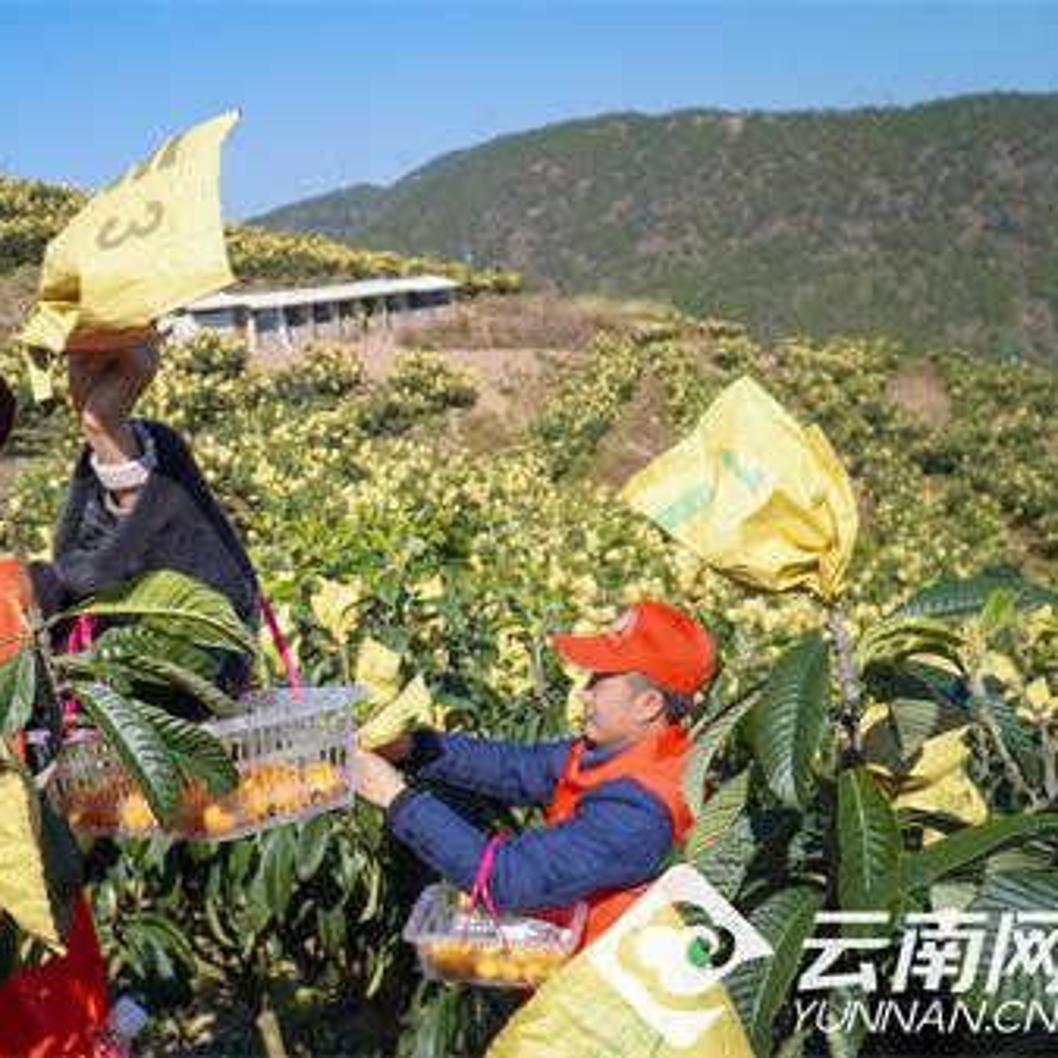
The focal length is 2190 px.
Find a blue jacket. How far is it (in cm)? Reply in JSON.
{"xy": [541, 852], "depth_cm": 319.1}
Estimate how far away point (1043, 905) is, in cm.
235.4
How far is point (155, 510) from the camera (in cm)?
260.4
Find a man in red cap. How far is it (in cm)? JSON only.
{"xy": [566, 777], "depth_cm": 341.9}
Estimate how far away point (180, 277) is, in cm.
226.5
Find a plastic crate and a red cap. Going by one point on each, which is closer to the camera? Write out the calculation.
Plastic crate: at (262, 758), depth ~ 273.3 cm
Red cap: at (645, 648), depth ~ 334.8 cm
Comparison: 273.3 < 334.8
Answer: plastic crate
